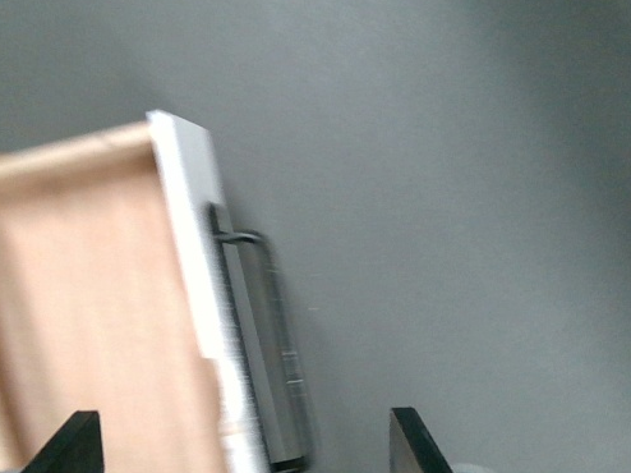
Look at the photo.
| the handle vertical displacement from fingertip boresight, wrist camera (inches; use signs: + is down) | 3.4 |
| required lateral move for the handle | right |
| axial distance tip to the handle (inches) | 5.7 |
